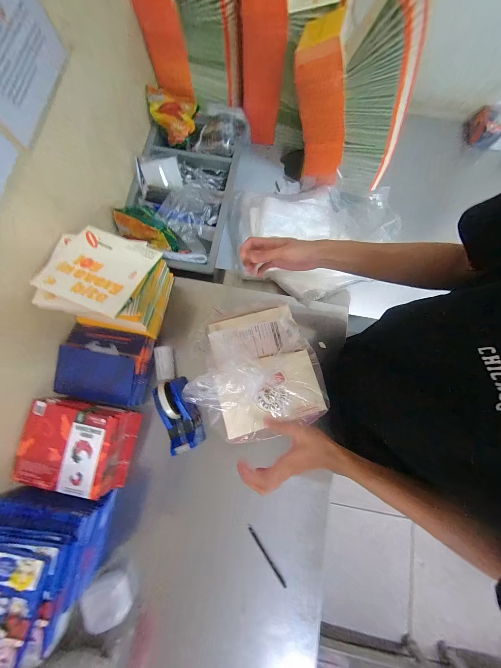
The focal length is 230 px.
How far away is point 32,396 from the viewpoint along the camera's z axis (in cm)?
47.8

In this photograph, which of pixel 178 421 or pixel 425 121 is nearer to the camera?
pixel 178 421

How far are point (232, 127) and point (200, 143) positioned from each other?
10.8 centimetres

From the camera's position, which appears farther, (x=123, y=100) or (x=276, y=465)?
(x=123, y=100)

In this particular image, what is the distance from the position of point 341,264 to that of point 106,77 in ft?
2.327

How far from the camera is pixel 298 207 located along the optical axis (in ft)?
2.167

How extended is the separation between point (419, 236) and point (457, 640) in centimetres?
194.1

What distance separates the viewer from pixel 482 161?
0.828 meters

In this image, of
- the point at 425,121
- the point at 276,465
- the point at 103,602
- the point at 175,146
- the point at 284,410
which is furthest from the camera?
the point at 425,121

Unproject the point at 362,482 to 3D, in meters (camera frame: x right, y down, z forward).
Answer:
(0.166, 0.219, 0.336)

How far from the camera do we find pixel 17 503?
0.415 metres

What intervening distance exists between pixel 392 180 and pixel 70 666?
1649 millimetres

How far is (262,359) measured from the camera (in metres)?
0.421

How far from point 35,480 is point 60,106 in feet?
2.349

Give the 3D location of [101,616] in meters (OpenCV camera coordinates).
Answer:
(-0.297, 0.561, 0.453)

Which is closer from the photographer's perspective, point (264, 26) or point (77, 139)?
point (77, 139)

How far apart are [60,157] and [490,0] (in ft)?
3.580

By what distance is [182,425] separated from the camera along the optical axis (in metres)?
0.504

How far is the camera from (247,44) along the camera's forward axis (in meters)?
0.587

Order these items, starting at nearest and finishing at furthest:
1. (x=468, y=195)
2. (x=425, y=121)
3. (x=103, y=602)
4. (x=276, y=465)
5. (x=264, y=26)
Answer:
(x=276, y=465)
(x=103, y=602)
(x=264, y=26)
(x=425, y=121)
(x=468, y=195)

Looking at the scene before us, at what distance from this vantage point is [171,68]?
25.05 inches

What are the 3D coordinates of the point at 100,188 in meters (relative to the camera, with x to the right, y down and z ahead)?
(-0.365, -0.352, 0.553)

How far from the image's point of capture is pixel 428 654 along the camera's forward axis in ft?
3.513
